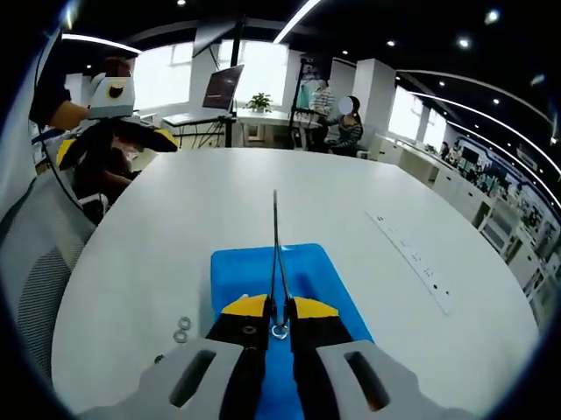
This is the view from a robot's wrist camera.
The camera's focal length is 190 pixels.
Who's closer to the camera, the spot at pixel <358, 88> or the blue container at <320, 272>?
the blue container at <320, 272>
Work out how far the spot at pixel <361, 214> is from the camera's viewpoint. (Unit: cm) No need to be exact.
38 cm
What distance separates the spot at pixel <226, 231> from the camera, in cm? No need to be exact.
28 cm
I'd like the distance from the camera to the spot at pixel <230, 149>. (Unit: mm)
652 mm
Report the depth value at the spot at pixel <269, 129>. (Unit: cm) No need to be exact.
262 cm
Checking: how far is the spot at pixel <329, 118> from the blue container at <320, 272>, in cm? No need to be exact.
237 cm
